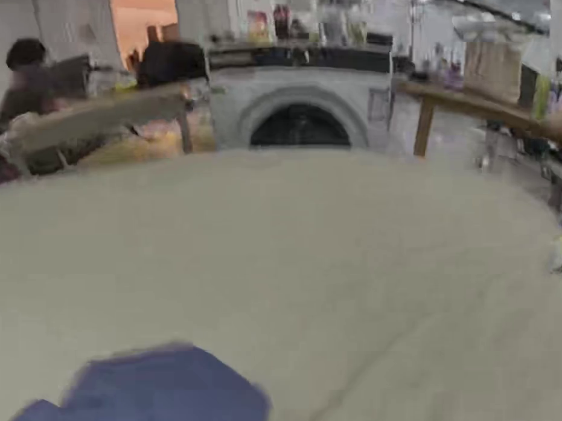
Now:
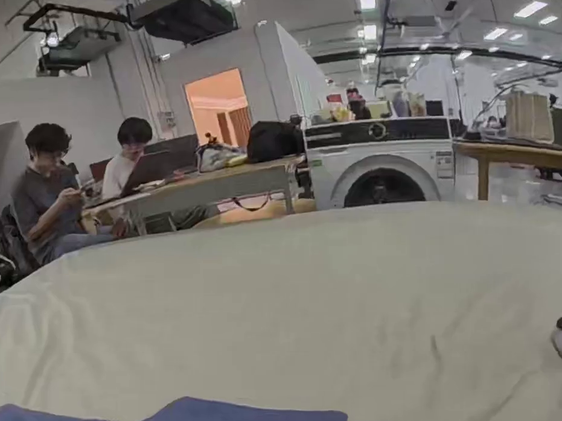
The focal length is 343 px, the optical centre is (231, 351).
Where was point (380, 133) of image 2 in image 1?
[303, 61]
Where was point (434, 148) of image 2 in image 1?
[368, 83]
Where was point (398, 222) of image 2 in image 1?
[298, 180]
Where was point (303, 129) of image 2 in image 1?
[209, 50]
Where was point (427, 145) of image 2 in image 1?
[359, 79]
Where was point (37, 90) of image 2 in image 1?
out of view
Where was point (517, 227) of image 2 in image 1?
[458, 206]
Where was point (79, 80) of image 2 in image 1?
out of view
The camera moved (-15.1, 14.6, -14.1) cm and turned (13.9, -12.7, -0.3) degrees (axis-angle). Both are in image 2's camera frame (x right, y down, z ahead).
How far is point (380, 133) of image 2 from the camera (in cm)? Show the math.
Match in image 1: (303, 61)
Lens distortion: too large to triangulate
Depth ≈ 105.2 cm
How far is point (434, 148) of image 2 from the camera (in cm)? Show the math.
Match in image 1: (368, 83)
Lens distortion: too large to triangulate
Depth ≈ 100.3 cm
